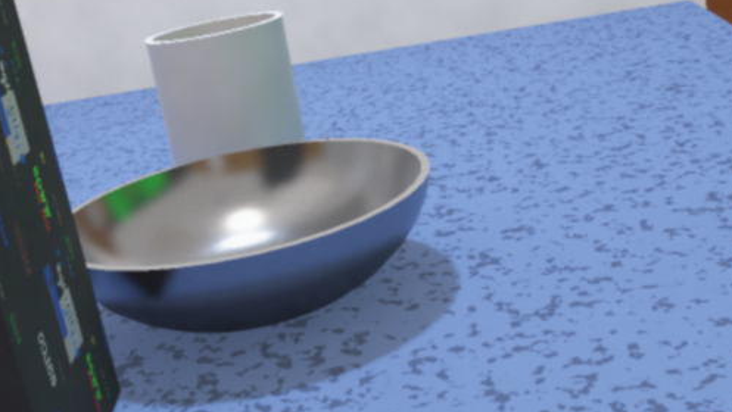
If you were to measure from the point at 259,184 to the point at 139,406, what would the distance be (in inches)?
5.77

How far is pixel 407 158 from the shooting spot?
389mm

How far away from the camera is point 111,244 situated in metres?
0.396

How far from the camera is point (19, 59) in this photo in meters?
0.277

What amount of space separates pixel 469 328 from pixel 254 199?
14.2cm

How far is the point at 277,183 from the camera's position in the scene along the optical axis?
17.05 inches

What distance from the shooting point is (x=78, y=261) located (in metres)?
0.299

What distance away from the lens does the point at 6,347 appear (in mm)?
233

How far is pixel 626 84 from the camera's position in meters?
0.607

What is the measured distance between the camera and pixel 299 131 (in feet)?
1.655

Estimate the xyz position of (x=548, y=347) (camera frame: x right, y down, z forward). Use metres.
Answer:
(0.054, 0.042, 0.303)

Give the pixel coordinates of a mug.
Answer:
(226, 86)

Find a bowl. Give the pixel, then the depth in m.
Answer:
(251, 219), 0.428 m

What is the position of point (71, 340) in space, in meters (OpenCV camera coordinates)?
(-0.083, 0.038, 0.278)
